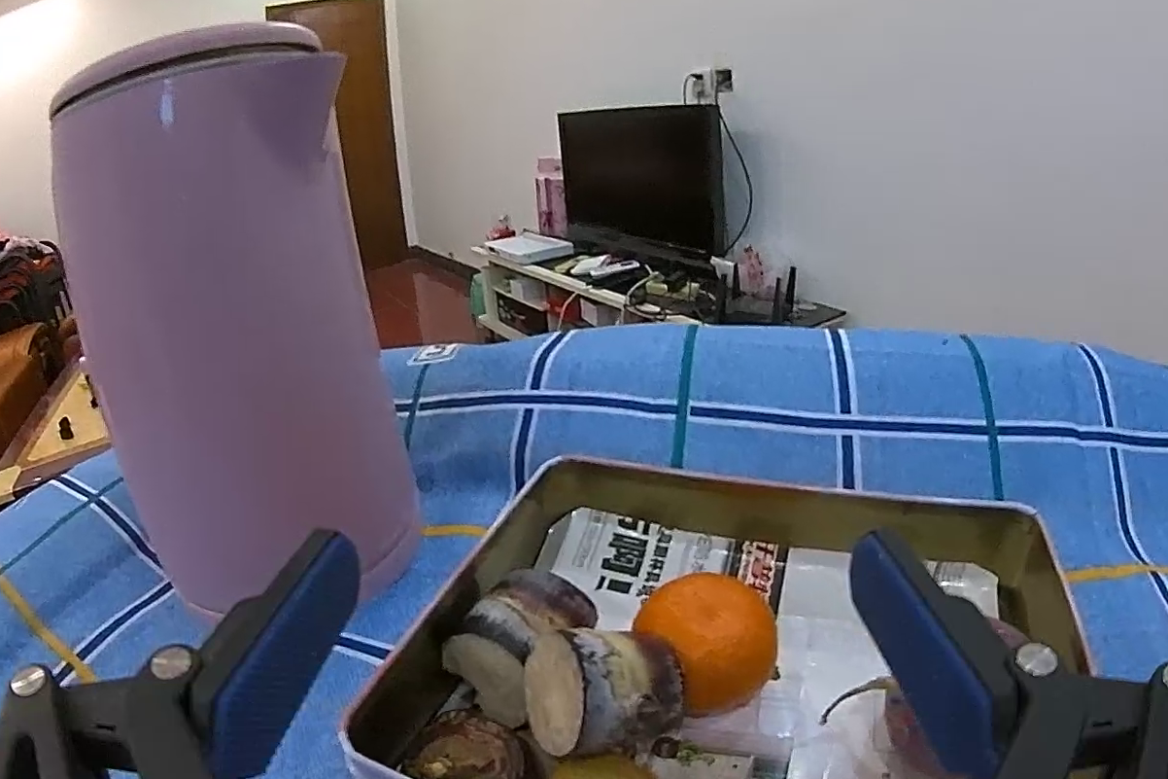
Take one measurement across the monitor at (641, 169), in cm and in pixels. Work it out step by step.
Real span ≈ 47.9 cm
Edges: (639, 107), (645, 254)
Span in pixels = √((645 - 639)² + (254 - 107)²) = 147 px
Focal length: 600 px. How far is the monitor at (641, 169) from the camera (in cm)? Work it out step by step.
Depth = focal length · real span / span in pixels = 600 · 47.9 / 147 = 195.5 cm
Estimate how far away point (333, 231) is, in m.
0.21
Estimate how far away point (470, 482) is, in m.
0.30
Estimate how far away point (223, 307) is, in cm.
16.7
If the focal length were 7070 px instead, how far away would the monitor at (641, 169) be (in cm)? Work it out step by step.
Depth = focal length · real span / span in pixels = 7070 · 47.9 / 147 = 2303.8 cm
